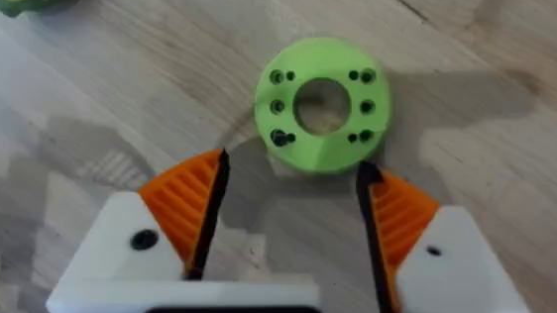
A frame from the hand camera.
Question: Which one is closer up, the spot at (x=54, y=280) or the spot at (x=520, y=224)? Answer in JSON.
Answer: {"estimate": "spot at (x=520, y=224)"}

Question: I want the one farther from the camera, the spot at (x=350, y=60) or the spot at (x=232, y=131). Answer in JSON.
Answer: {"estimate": "spot at (x=232, y=131)"}

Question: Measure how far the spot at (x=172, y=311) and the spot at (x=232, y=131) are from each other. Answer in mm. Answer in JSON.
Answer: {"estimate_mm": 161}

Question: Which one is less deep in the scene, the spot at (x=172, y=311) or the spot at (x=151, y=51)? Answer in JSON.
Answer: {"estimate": "spot at (x=172, y=311)"}

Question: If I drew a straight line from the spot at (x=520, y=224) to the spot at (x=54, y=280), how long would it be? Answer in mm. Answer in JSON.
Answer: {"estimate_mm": 354}

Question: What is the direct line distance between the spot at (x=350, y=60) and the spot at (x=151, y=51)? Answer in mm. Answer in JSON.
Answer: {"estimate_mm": 142}

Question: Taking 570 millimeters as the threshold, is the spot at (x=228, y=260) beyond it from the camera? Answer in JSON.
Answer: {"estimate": false}

